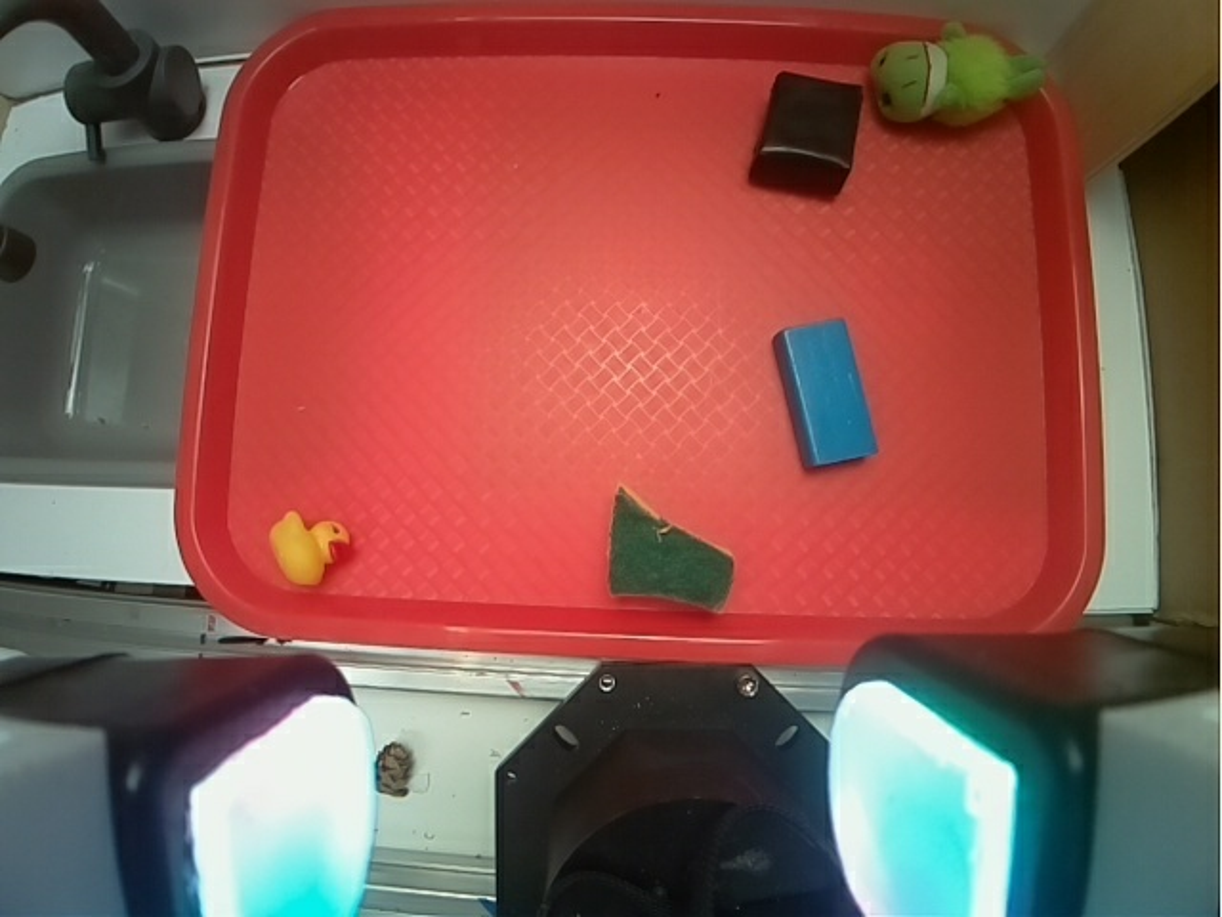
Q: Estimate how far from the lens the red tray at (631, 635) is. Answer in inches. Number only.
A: 10.6
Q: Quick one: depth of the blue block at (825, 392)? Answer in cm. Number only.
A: 28.4
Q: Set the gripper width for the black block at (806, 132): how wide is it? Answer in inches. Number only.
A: 1.7
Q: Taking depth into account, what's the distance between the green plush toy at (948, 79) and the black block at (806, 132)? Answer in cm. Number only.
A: 7.6
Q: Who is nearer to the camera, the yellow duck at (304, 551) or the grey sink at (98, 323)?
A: yellow duck
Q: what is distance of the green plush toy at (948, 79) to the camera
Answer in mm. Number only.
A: 286
